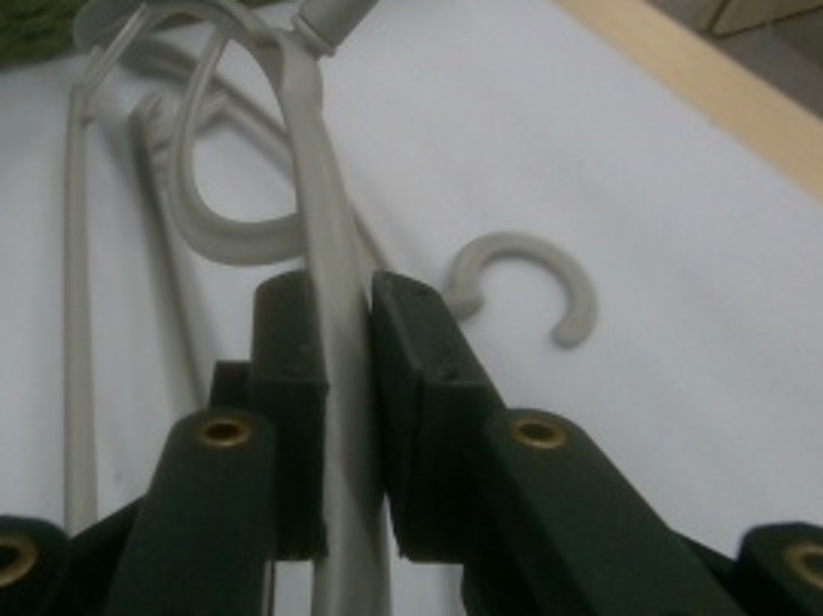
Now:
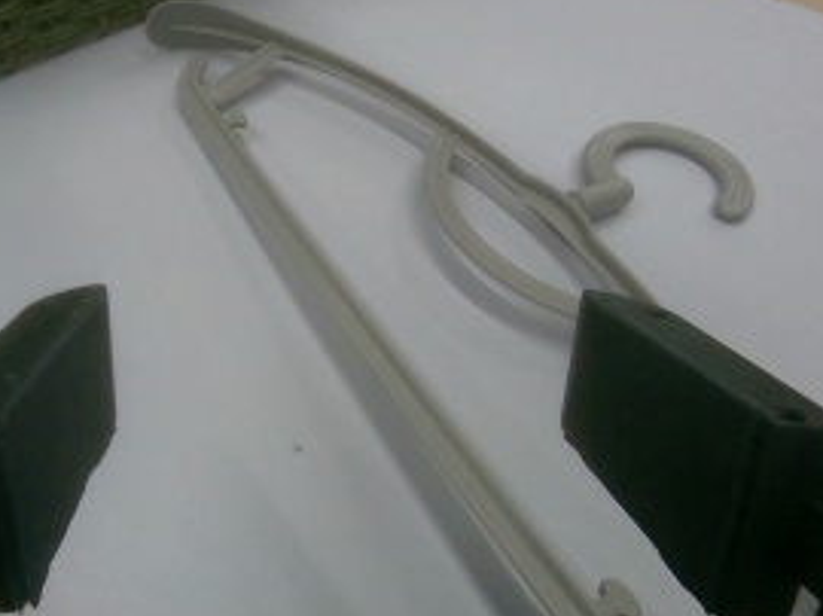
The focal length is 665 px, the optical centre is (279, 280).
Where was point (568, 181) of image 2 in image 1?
[438, 277]
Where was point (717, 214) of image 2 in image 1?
[554, 336]
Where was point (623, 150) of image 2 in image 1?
[500, 256]
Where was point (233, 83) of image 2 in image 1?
[180, 122]
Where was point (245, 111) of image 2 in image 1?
[182, 152]
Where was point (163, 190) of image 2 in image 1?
[86, 217]
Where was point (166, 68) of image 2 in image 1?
[128, 95]
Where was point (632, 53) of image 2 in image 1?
[552, 157]
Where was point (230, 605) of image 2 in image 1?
hidden
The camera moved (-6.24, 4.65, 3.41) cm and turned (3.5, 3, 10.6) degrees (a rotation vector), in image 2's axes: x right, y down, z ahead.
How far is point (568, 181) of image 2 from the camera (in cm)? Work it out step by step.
Match in image 1: (438, 277)
Lens distortion: small
With the camera's turn undone = (438, 277) rotated by (-3.5, -3, -10.6) degrees = (402, 292)
Parallax in x = 402 - 568 = -166 px
Pixels from centre = 402 - 279 = 123 px
Depth = (focal length × move right - pixels from centre × move ahead) / parallax = (665 × (-6.24) - 123 × 3.41) / (-166) = (-4149.6 - 419.43) / (-166) = -4569.03 / (-166) = 27.5 cm
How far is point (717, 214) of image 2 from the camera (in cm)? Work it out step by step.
Match in image 1: (554, 336)
Lens distortion: small
With the camera's turn undone = (554, 336) rotated by (-3.5, -3, -10.6) degrees = (525, 328)
Parallax in x = 525 - 717 = -192 px
Pixels from centre = 525 - 279 = 246 px
Depth = (focal length × move right - pixels from centre × move ahead) / parallax = (665 × (-6.24) - 246 × 3.41) / (-192) = (-4149.6 - 838.86) / (-192) = -4988.46 / (-192) = 26.0 cm
